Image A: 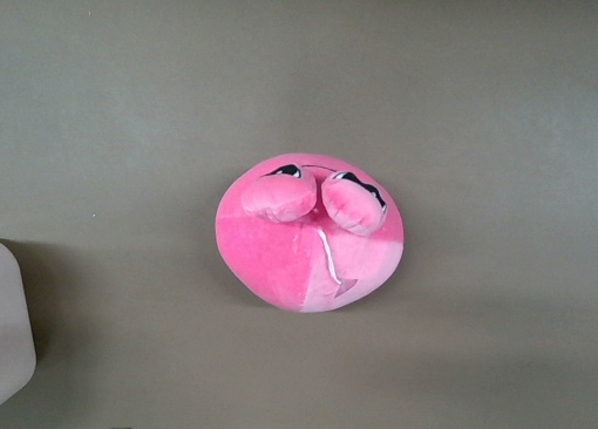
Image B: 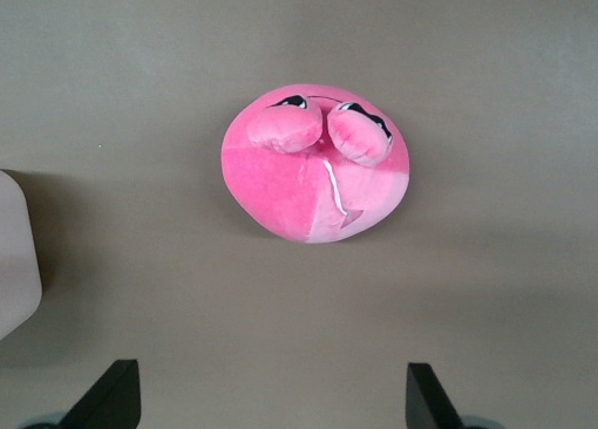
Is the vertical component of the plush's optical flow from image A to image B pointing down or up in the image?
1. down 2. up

2

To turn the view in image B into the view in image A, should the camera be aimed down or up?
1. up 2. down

1

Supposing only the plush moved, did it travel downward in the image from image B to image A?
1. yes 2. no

1

